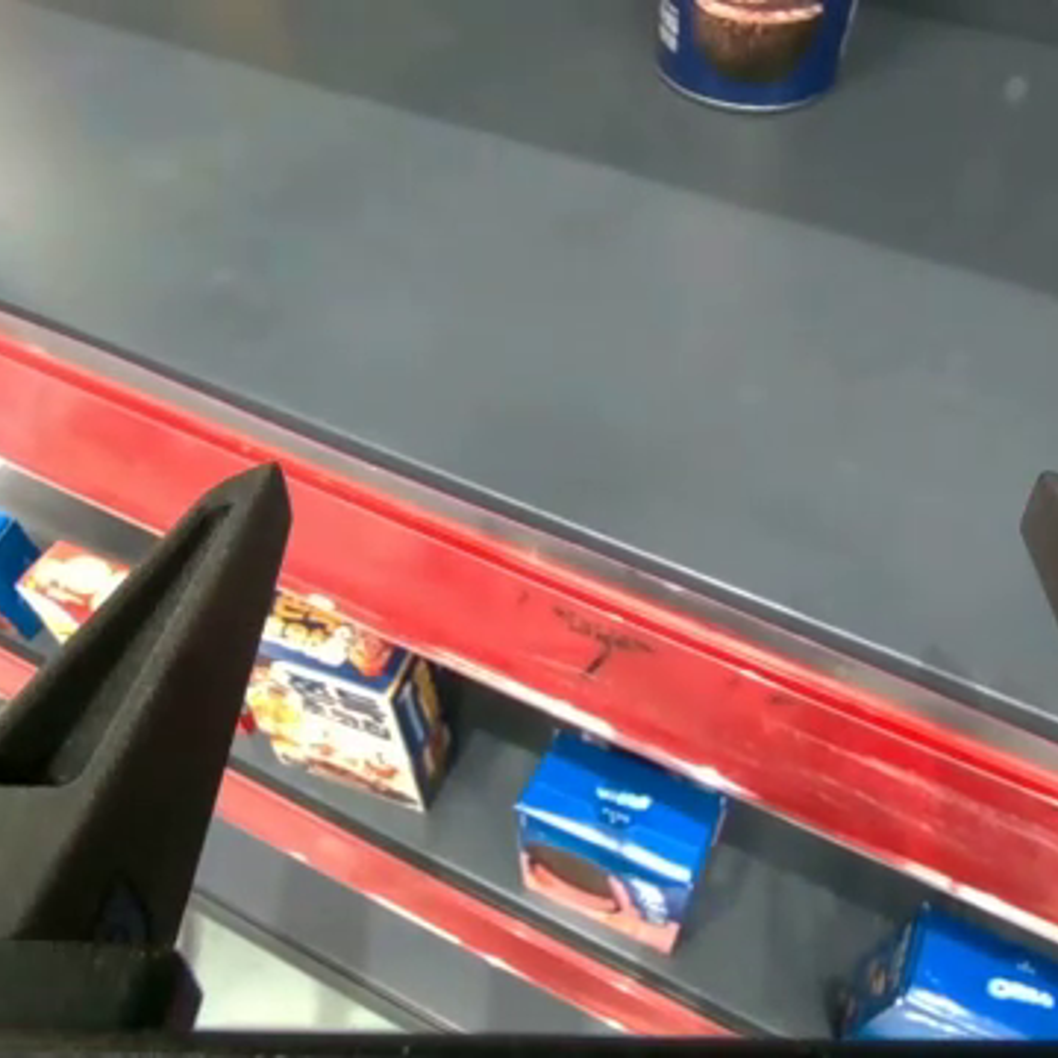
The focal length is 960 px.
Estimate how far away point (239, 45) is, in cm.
38.1
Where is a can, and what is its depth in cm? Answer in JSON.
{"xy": [747, 48], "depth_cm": 34.5}
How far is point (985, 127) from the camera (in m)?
0.366
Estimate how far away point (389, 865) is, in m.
0.575
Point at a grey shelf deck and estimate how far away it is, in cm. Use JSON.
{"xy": [747, 339], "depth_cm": 29.6}
